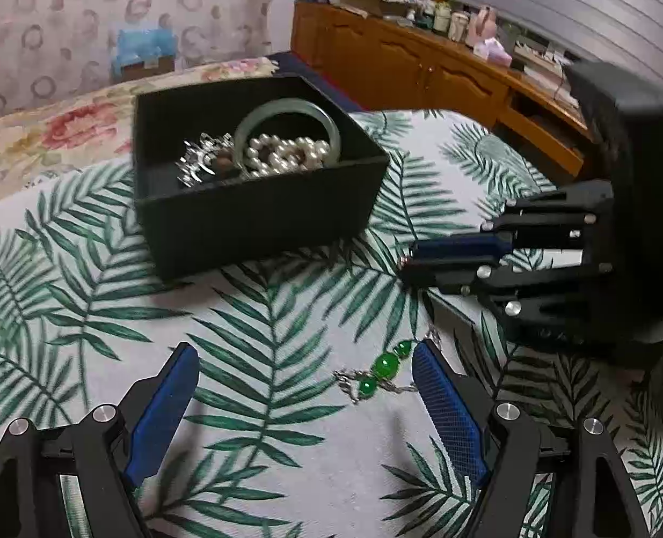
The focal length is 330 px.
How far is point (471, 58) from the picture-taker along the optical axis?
1.046 metres

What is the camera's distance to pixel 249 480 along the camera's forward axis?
0.363 feet

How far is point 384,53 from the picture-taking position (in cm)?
135.8

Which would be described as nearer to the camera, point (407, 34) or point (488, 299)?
point (488, 299)

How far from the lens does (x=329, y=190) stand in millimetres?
162

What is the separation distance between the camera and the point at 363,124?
0.997ft

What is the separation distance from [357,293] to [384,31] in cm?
163.0

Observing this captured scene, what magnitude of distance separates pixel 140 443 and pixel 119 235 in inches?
5.93

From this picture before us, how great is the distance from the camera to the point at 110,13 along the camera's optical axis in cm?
106.8

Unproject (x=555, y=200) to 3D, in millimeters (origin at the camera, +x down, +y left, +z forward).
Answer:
(-41, -140, 168)

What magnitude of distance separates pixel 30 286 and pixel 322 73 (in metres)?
2.046

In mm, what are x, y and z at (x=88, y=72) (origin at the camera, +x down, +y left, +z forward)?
(-1098, 1338, 1222)

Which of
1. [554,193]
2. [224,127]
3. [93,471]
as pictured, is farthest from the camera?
[224,127]

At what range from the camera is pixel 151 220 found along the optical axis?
0.124 meters

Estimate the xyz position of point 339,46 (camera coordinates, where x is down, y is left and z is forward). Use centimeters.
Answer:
(-125.5, -6.7, 156.5)

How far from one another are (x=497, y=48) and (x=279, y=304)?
146.9 cm

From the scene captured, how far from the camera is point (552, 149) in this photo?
946 millimetres

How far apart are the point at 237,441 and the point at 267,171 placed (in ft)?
0.510

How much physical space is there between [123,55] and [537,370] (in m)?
2.062

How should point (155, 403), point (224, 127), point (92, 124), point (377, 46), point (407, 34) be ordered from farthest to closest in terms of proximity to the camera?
1. point (377, 46)
2. point (407, 34)
3. point (92, 124)
4. point (224, 127)
5. point (155, 403)

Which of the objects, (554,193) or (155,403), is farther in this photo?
(554,193)

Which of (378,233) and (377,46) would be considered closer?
(378,233)

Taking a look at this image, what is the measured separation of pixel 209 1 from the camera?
134.3 centimetres
